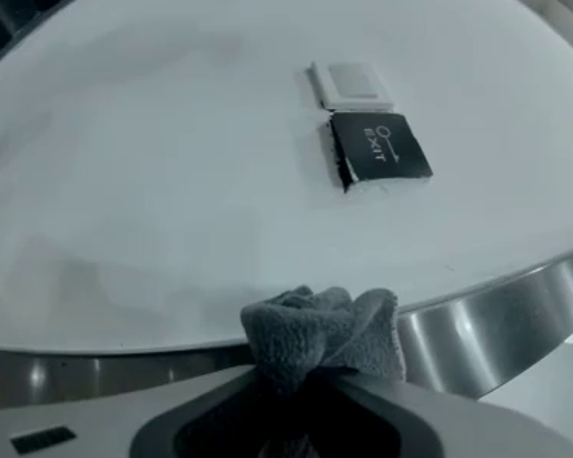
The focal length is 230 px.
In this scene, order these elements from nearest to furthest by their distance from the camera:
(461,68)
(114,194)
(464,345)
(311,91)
(464,345)
(114,194)
(311,91)
(461,68)

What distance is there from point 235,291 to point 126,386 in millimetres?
99

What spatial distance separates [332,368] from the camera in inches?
3.54

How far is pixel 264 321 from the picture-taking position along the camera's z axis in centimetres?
9.3

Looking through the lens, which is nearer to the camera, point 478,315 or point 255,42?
point 478,315

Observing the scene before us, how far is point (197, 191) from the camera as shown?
0.630 ft

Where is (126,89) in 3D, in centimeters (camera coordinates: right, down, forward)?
(-21.7, -19.3, 25.4)

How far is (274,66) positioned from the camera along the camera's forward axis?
0.264 m

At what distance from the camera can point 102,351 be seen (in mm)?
134

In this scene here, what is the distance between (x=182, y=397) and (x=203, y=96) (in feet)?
0.930

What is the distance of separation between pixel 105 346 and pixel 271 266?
147 mm

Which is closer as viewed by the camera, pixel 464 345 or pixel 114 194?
pixel 464 345

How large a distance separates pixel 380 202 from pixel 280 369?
0.158 m

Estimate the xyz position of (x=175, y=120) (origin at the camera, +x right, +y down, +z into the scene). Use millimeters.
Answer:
(-120, -119, 226)

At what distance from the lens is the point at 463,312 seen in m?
0.130

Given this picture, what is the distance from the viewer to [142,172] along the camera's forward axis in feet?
0.657

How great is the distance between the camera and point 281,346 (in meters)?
0.089

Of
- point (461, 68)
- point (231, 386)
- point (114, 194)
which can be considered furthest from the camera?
point (461, 68)

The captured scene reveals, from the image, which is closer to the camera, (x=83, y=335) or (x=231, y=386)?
(x=231, y=386)

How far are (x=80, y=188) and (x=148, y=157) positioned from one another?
84mm

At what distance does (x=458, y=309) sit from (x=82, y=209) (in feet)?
1.101

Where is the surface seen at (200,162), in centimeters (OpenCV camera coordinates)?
(-8.0, -6.3, 20.4)

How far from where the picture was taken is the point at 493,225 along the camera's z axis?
0.612 ft
